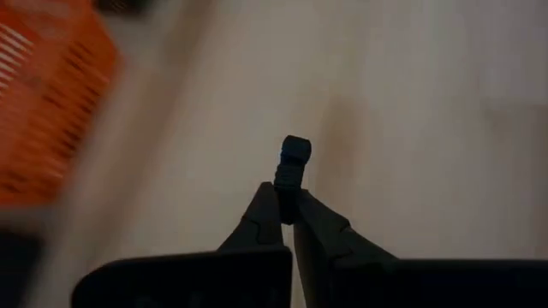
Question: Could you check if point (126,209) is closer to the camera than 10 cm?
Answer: no

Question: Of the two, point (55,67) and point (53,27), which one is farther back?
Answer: It would be point (53,27).

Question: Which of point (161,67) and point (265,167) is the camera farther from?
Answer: Farther: point (161,67)

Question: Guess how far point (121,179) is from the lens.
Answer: Roughly 19.4 cm.

